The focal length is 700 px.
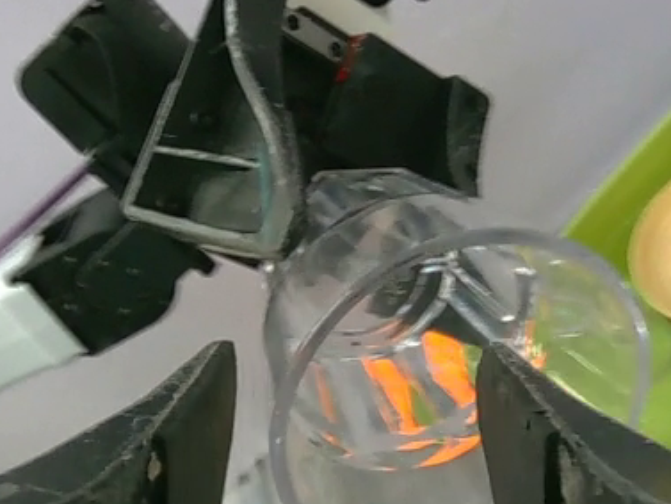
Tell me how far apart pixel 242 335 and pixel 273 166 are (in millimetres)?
604

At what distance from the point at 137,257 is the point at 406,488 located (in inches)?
7.19

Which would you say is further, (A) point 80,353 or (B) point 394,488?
(A) point 80,353

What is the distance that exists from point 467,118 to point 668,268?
36.2 centimetres

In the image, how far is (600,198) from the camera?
1.951 ft

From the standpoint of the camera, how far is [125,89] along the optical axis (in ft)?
0.97

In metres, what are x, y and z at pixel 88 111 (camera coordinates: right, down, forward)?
(-0.105, -0.060, 0.302)

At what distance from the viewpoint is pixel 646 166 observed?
59.9cm

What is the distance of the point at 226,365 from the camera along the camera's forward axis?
0.14 meters

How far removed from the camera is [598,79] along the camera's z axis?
30.17 inches

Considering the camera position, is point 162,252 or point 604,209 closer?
point 162,252

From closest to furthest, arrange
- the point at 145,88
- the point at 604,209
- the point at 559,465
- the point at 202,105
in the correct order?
the point at 559,465 < the point at 202,105 < the point at 145,88 < the point at 604,209

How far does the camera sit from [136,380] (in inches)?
30.17

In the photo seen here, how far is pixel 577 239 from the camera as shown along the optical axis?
0.59 meters

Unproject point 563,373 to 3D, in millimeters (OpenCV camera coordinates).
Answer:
(63, 34, 190)

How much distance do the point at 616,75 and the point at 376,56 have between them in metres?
0.60

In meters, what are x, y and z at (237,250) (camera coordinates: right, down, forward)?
(-0.027, 0.000, 0.195)

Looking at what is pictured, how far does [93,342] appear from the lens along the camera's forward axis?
34.8 cm

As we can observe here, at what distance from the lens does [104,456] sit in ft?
0.29

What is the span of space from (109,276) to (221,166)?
13.8cm

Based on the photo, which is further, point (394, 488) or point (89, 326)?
point (89, 326)

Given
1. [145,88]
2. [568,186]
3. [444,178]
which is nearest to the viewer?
[444,178]

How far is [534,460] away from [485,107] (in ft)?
0.68
